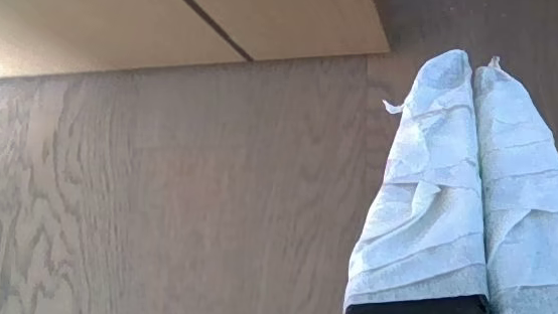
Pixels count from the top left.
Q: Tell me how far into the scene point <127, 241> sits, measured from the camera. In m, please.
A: roughly 0.777 metres
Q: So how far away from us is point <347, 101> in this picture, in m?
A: roughly 0.748 metres
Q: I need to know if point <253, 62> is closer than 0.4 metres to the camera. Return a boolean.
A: false
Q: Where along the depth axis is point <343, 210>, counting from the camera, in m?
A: roughly 0.729 metres
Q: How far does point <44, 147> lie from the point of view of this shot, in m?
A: roughly 0.817 metres
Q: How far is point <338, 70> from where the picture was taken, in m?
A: roughly 0.756 metres
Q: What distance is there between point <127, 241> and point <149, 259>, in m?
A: roughly 0.033 metres
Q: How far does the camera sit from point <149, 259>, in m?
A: roughly 0.768 metres
